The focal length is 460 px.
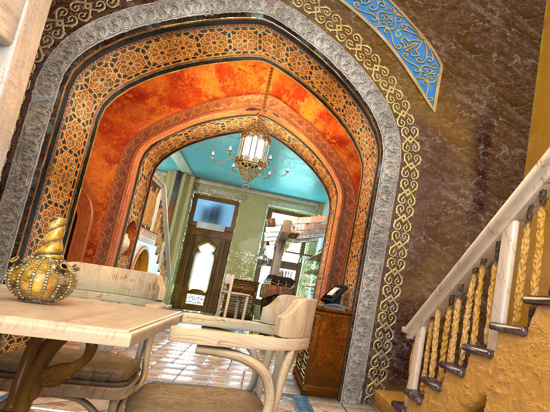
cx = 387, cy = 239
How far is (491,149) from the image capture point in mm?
6256

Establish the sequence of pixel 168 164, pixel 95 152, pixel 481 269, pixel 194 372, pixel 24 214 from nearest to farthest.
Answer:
1. pixel 481 269
2. pixel 24 214
3. pixel 194 372
4. pixel 95 152
5. pixel 168 164

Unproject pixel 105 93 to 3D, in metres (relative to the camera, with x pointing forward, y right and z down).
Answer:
(5.80, -3.58, -1.85)

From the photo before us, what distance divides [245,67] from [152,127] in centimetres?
195

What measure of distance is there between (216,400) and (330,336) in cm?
352

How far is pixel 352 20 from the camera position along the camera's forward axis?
5.89m

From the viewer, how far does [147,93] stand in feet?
26.7

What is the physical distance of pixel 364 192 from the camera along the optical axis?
637cm

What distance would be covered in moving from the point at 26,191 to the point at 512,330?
195 inches

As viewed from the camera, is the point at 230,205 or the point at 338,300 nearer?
the point at 338,300

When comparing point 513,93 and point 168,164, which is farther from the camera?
point 168,164

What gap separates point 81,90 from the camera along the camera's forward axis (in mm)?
5301

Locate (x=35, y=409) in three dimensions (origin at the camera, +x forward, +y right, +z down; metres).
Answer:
(3.53, -2.68, 1.32)

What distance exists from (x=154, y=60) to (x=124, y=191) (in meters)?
2.88

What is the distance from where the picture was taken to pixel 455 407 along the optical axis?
3.45 metres

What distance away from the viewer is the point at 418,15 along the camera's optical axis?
615cm

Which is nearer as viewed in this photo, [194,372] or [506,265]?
[506,265]

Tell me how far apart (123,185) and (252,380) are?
697 cm

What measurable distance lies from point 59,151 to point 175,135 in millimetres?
3512

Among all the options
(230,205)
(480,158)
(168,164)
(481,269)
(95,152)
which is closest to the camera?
(481,269)

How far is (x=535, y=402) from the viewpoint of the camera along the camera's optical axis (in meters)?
2.53

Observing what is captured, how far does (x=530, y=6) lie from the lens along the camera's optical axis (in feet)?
21.8

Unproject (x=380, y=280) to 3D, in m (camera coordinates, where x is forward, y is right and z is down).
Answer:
(5.56, -0.06, 0.51)
